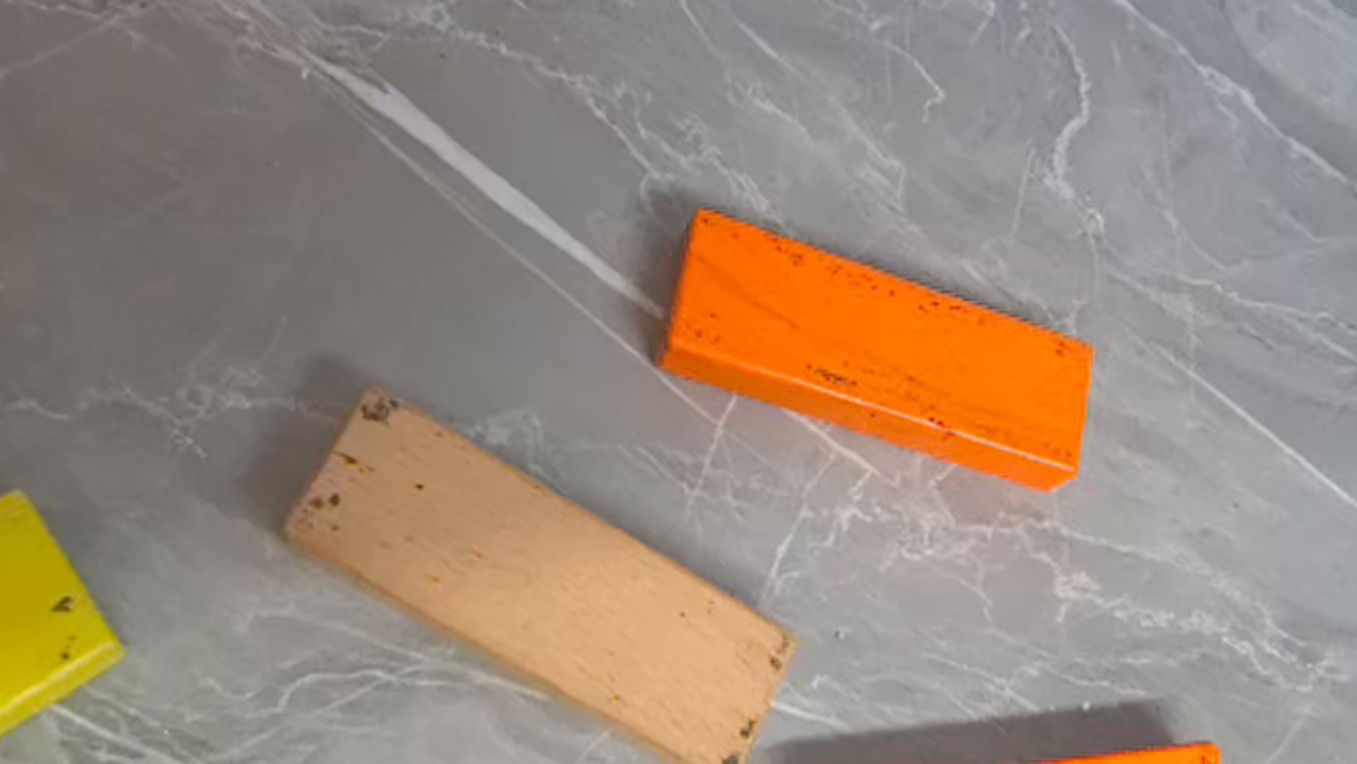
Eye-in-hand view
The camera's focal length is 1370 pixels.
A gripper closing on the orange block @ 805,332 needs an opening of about 31 millimeters.
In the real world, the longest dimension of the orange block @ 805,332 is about 88 millimeters.
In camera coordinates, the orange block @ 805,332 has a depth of 272 millimeters.
